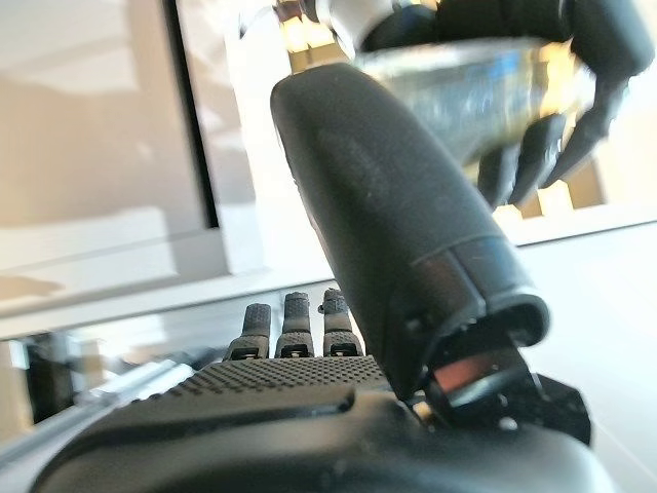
Q: Find the depth of pixel column 614, row 21. Report lengths in millimetres. Reply in plain English.
A: 111 mm from the camera.
Q: Which object has the greater depth, pixel column 107, row 292 or pixel column 625, row 43? Reply in plain English.
A: Pixel column 107, row 292 is further.
Q: Depth to pixel column 204, row 172, please. Report lengths in millimetres. Reply in plain English.
A: It's roughly 317 mm from the lens.
Q: How far into the scene is pixel column 426, row 28, counting from the camera? Report lengths in millimetres. Reply in plain English.
A: I'd say 204 mm.
Q: How far apart, point to point, are pixel column 107, row 292 and pixel column 204, row 172? Report lengths in millimetres. Reply in plain English.
A: That's roughly 166 mm.
Q: How far does pixel column 614, row 21 sit from pixel column 426, row 28? Report lengths in millimetres. Reply in plain English.
A: They're about 116 mm apart.
